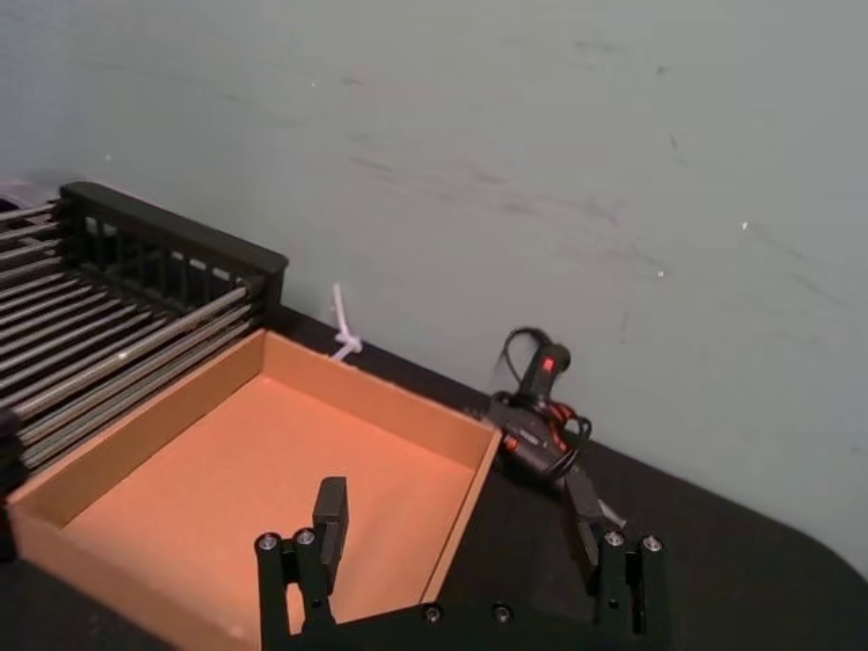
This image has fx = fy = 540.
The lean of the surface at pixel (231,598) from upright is 89 deg.
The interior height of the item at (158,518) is 3.8 cm.
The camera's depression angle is 29 deg.
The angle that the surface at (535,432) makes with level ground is 28 deg.
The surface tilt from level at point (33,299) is 3 deg.
